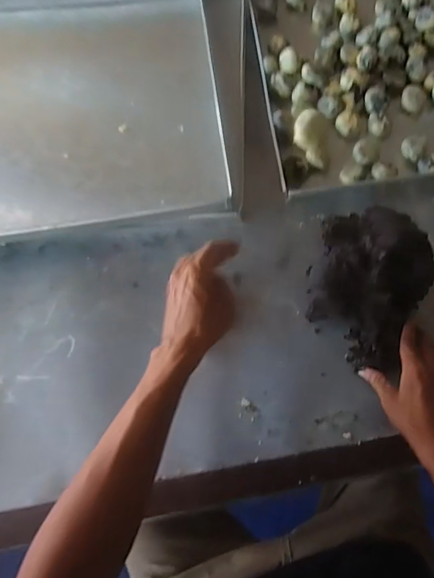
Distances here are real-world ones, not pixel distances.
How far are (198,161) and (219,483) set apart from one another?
0.438 metres

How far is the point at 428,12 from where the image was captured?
2.309 feet

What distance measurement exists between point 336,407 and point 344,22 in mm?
664

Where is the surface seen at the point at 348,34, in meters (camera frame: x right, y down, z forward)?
(0.237, -0.442, 0.752)

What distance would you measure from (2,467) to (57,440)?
0.208ft

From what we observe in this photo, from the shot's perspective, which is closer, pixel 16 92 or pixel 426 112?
pixel 426 112

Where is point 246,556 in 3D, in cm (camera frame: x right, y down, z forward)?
(4.4, 34.6, 56.0)

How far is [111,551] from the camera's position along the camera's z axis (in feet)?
1.282

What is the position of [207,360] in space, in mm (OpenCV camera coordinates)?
(-4, 93, 574)

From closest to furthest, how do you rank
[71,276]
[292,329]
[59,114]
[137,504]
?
1. [137,504]
2. [292,329]
3. [71,276]
4. [59,114]

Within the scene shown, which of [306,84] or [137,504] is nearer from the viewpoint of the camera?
[137,504]

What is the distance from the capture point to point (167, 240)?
66.4 centimetres

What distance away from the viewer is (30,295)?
0.659 metres

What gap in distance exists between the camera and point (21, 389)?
0.603m

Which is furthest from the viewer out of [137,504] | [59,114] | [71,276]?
[59,114]

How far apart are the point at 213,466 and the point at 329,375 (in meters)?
0.175

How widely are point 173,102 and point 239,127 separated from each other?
119mm

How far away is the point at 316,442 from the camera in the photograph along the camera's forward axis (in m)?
0.502

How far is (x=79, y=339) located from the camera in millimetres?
619

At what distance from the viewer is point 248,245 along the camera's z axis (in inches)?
24.91

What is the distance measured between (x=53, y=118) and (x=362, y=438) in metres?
0.644

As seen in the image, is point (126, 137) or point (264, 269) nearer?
point (264, 269)

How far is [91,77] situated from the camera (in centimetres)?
78.0
